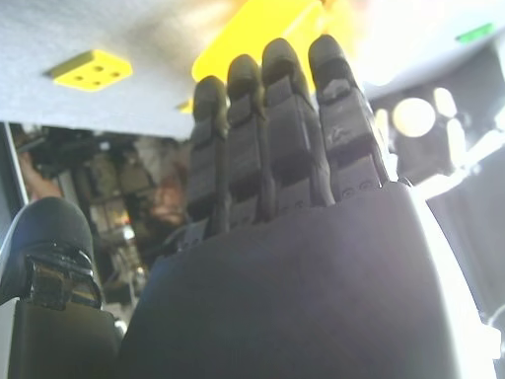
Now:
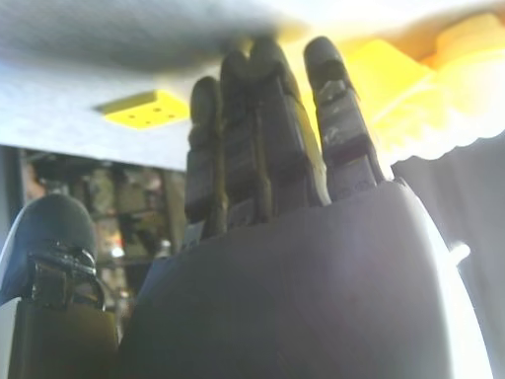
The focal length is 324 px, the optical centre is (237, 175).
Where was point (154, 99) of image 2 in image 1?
[92, 57]
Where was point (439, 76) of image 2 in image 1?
[326, 5]
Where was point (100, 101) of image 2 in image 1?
[46, 66]
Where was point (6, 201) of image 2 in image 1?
[1, 183]
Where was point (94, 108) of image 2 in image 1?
[43, 73]
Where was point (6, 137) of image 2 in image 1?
out of view
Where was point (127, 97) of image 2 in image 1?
[69, 60]
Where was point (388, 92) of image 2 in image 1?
[279, 23]
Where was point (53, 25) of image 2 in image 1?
out of view
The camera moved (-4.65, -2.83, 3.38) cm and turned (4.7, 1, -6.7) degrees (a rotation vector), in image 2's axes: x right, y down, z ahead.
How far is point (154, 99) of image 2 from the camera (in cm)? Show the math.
Match in image 1: (92, 57)
Lens distortion: small
Corrected for the turn = (92, 57) rotated by (-4.7, -1, 6.7) degrees = (102, 70)
Disparity in x = 102 - 154 = -52 px
Pixels from centre = 102 - 237 = -135 px
Depth = (focal length * move right - pixels from centre * move ahead) / disparity = (324 * (-4.65) - (-135) * 3.38) / (-52) = (-1506.6 - (-456.3)) / (-52) = -1050.3 / (-52) = 20.2 cm
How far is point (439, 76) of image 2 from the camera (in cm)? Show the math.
Match in image 1: (326, 5)
Lens distortion: small
Corrected for the turn = (326, 5) rotated by (-4.7, -1, 6.7) degrees = (334, 49)
Disparity in x = 334 - 439 = -105 px
Pixels from centre = 334 - 237 = 97 px
Depth = (focal length * move right - pixels from centre * move ahead) / disparity = (324 * (-4.65) - 97 * 3.38) / (-105) = (-1506.6 - 327.86) / (-105) = -1834.46 / (-105) = 17.5 cm
